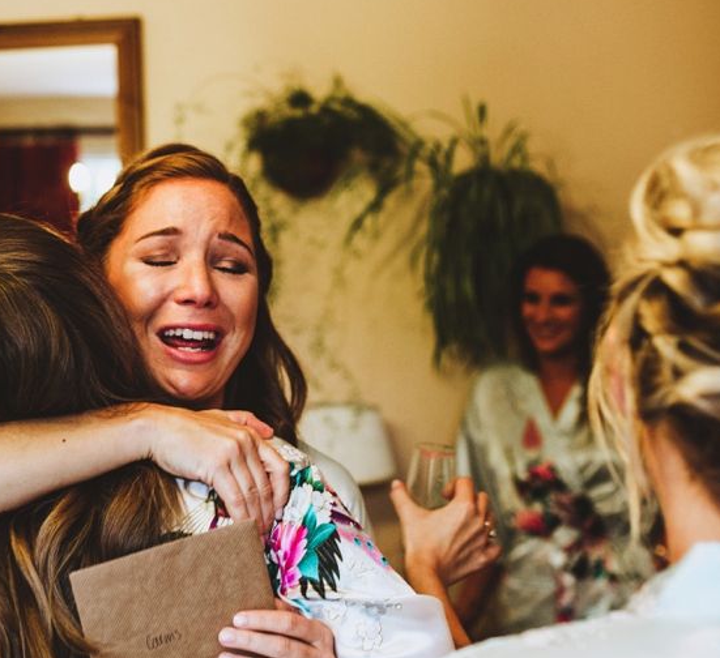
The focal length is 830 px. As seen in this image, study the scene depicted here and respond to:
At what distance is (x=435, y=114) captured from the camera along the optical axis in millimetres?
2845

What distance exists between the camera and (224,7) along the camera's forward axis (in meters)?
2.82

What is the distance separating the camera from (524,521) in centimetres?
231

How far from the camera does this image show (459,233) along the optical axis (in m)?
2.66

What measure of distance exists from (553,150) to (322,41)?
885mm

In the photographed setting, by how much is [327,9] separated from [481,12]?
53 centimetres

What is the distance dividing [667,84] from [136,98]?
6.02ft

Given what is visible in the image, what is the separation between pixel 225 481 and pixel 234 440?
0.16 ft

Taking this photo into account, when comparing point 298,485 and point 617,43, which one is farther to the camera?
point 617,43

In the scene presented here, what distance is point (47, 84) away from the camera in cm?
294

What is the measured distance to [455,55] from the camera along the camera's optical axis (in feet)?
9.35

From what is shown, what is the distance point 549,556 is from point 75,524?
5.37ft

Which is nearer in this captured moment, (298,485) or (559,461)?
(298,485)

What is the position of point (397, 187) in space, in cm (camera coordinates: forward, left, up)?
(281, -13, 48)

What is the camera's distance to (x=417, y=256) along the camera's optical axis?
2.79m

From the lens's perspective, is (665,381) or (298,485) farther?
(298,485)

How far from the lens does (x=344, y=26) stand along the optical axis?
2.82 m

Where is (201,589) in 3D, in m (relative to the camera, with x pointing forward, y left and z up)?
(0.88, 0.17, -0.27)

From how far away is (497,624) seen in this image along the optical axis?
2.33 m

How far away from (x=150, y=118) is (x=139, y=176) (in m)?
1.66

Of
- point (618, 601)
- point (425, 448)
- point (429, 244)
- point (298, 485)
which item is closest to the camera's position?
point (298, 485)

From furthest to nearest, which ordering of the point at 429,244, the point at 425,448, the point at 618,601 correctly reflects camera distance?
the point at 429,244 > the point at 618,601 > the point at 425,448

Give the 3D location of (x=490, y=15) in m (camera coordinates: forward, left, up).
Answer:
(2.85, -0.45, 1.09)
